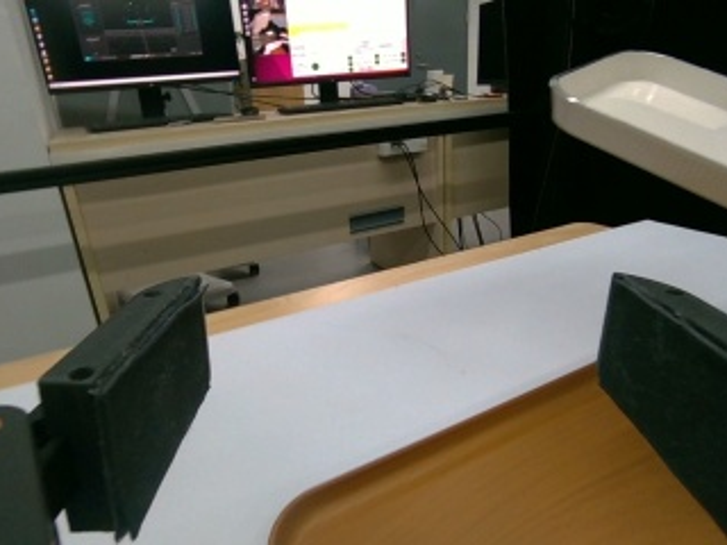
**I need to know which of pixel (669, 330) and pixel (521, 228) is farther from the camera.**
Pixel (521, 228).

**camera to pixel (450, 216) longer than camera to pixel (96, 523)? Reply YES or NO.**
YES.

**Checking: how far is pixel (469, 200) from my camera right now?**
1770 millimeters.

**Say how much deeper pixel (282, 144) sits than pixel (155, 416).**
1056 millimeters.

